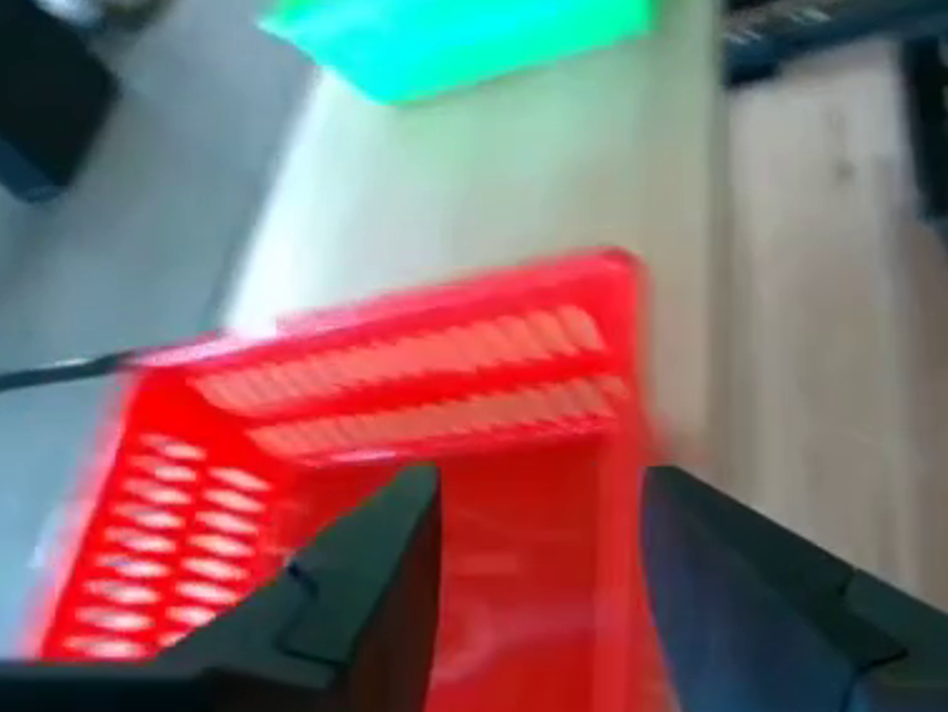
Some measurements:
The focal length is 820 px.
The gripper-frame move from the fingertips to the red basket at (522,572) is 0.0 cm left, 6.5 cm down and 8.0 cm forward.
